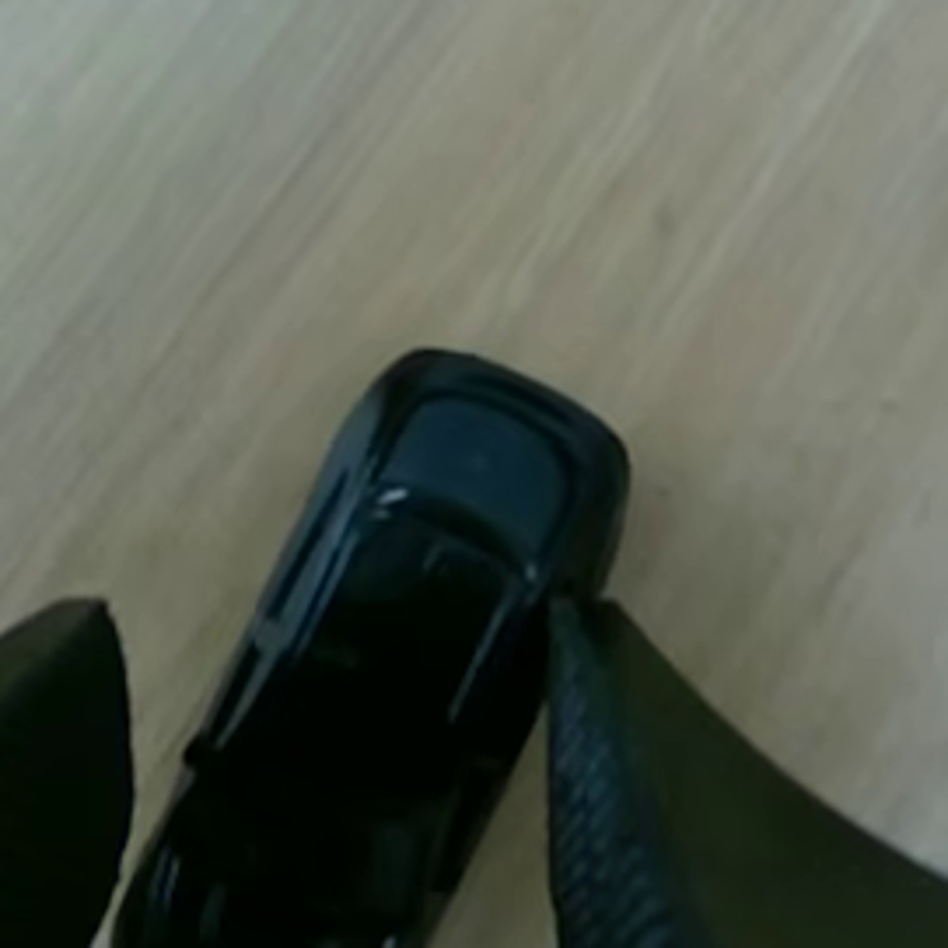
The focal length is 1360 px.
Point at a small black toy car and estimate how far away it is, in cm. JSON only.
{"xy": [376, 711], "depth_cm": 12.0}
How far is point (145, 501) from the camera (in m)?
0.14
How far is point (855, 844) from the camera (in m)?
0.07
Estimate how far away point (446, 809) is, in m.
0.12
